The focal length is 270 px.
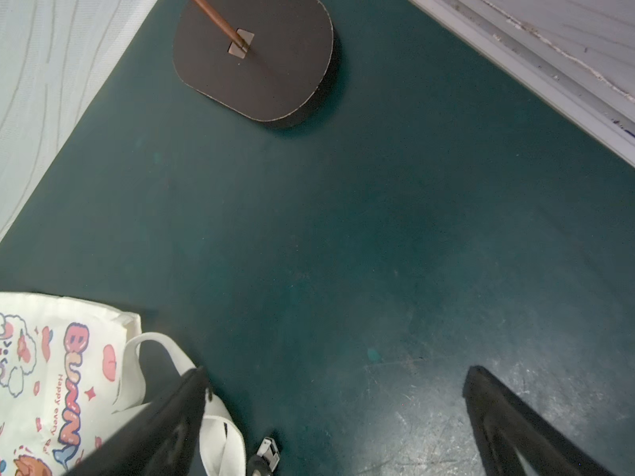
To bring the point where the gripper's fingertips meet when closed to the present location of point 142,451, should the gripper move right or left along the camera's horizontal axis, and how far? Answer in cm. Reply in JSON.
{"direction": "left", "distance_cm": 5.1}

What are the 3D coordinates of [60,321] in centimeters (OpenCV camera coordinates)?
(-32.4, 9.9, 34.9)

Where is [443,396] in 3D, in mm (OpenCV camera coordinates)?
(95, 111, 199)

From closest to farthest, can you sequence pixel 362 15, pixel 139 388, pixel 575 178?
pixel 575 178 → pixel 362 15 → pixel 139 388

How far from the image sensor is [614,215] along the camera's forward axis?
0.168 metres

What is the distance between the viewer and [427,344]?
0.676 ft

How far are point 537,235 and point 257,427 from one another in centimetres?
28.3

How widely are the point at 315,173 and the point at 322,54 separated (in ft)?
0.340

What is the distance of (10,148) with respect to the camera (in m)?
0.443

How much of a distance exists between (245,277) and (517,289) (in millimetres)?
237

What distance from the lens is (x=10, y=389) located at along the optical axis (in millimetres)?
382

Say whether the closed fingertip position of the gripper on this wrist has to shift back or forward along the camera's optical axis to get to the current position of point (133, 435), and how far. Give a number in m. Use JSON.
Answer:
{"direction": "back", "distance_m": 0.028}

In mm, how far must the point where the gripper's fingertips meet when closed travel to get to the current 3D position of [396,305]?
136

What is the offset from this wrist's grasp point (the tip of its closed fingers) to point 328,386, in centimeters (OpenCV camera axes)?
(0.2, 7.1, 14.0)

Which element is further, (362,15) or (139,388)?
(139,388)

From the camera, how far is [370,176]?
9.31 inches

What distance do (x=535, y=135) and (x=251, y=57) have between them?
0.271 meters

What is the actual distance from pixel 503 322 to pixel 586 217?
86 mm

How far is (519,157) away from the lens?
19.2cm

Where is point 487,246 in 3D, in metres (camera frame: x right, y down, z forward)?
(0.127, 0.006, 0.195)

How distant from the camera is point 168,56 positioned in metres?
0.365

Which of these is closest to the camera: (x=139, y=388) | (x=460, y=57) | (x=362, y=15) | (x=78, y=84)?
(x=460, y=57)

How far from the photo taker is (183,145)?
33.6cm

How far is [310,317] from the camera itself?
0.812 ft

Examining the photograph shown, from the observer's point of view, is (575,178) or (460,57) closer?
(575,178)

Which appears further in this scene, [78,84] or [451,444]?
[78,84]

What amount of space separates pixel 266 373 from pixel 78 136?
0.463 metres
